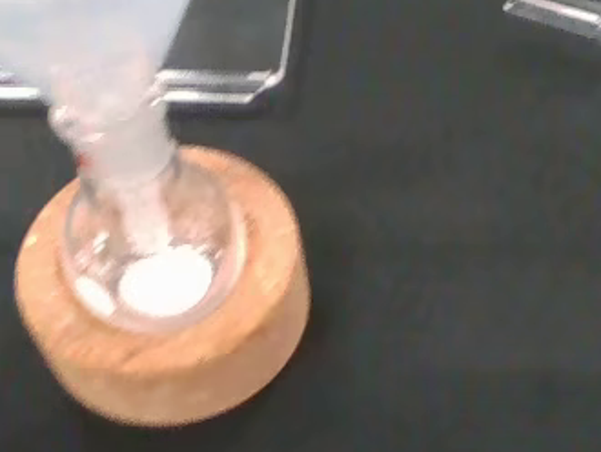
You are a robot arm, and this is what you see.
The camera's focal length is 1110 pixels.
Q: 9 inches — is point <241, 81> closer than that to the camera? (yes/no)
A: No
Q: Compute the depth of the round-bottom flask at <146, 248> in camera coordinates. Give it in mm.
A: 301 millimeters
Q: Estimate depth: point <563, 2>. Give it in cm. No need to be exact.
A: 39 centimeters
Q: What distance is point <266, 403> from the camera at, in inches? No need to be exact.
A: 12 inches
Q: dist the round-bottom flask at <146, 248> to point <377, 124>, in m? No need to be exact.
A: 0.11 meters
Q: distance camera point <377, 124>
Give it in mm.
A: 376 millimeters
